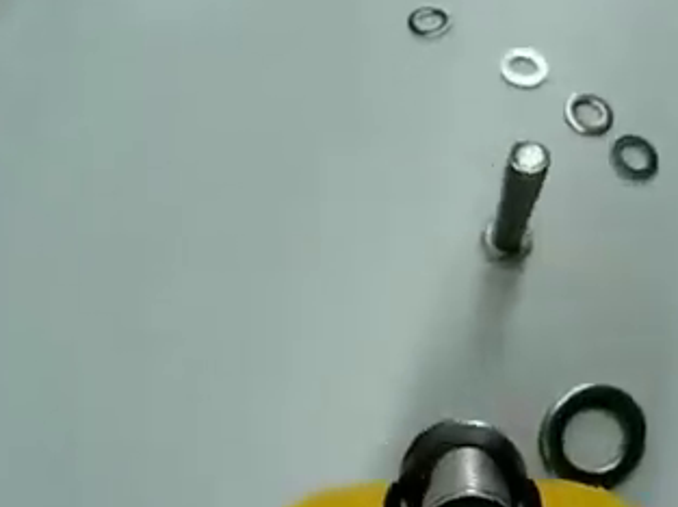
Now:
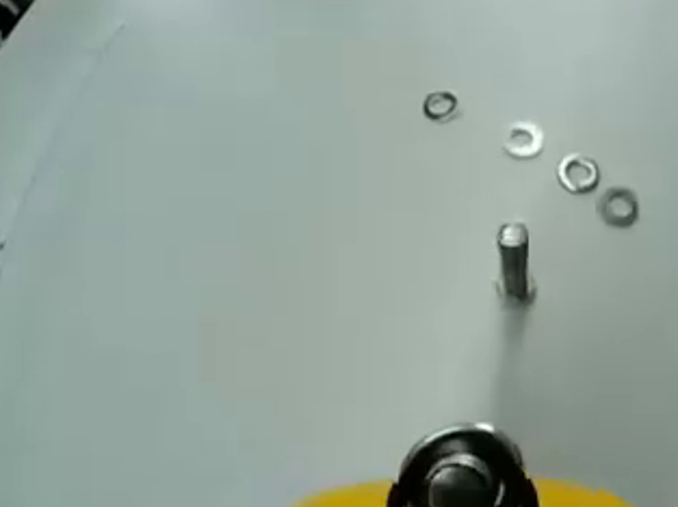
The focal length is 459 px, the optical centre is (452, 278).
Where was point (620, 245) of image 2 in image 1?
[632, 200]
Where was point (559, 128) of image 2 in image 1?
[566, 63]
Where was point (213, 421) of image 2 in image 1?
[136, 375]
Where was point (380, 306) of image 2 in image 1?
[339, 246]
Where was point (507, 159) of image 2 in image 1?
[505, 87]
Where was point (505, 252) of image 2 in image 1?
[512, 182]
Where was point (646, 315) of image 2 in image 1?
[658, 283]
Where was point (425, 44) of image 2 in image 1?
out of view
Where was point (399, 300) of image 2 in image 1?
[364, 239]
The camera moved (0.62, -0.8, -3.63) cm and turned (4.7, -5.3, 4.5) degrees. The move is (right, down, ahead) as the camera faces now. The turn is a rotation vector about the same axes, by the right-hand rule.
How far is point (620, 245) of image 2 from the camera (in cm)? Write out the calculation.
Same point in image 1: (632, 200)
Lens distortion: too large to triangulate
Depth ≈ 19.4 cm
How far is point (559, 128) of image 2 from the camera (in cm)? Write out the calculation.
Same point in image 1: (566, 63)
Lens distortion: too large to triangulate
Depth ≈ 21.6 cm
